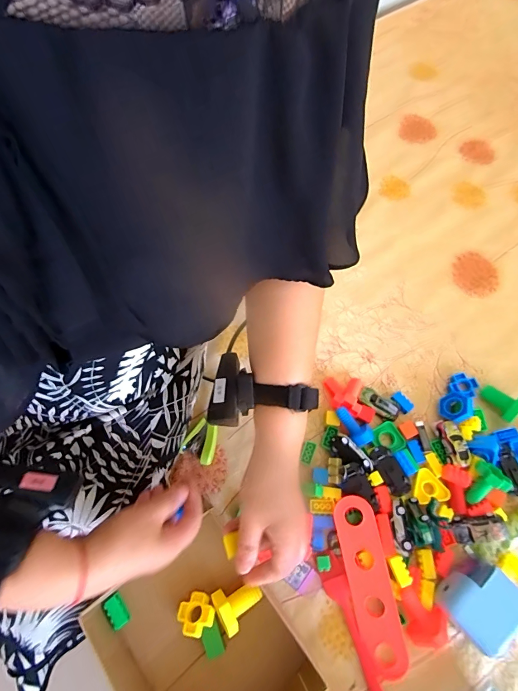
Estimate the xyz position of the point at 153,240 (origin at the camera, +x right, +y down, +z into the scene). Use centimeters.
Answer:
(-5.9, -5.9, 20.0)

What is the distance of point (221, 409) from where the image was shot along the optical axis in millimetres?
345

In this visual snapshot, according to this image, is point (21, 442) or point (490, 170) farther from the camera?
point (490, 170)

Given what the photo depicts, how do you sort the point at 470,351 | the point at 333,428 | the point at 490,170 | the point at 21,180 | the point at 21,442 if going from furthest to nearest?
1. the point at 490,170
2. the point at 470,351
3. the point at 333,428
4. the point at 21,442
5. the point at 21,180

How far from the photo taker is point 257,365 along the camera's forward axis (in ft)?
1.16

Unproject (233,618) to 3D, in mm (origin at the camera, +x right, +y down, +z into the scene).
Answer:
(-28, 309, 407)

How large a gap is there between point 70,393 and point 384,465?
15.45 inches

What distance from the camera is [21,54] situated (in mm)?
128

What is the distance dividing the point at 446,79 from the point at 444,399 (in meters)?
0.83

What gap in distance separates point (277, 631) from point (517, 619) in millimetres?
268

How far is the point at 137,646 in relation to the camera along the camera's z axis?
0.41 metres

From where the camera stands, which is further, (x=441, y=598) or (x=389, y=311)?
(x=389, y=311)

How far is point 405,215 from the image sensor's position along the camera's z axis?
660mm

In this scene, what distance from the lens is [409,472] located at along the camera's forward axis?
483mm

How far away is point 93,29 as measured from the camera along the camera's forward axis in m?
0.13

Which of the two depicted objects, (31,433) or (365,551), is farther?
(365,551)

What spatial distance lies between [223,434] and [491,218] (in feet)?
2.08

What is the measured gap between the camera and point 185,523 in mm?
350

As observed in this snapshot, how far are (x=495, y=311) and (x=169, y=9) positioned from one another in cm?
65.0

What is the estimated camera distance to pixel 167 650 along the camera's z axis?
0.41 meters

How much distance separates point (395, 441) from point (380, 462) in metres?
0.06

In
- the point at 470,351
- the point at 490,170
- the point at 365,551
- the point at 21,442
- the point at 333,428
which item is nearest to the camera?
the point at 21,442

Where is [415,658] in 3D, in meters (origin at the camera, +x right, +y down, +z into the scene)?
(0.184, 0.366, 0.421)
